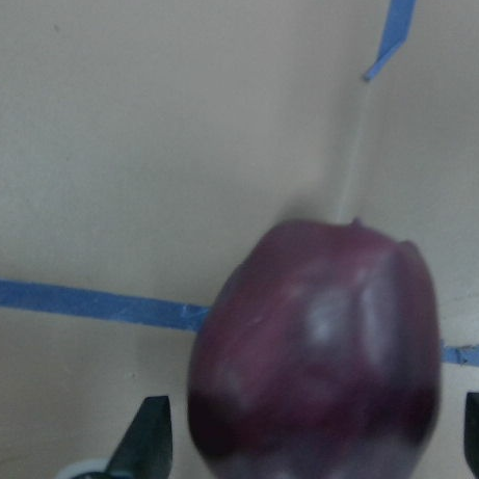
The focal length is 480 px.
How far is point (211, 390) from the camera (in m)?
0.154
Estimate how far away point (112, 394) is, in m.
0.178
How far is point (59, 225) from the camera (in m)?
0.166
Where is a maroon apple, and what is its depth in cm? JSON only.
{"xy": [314, 370], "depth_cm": 15.0}
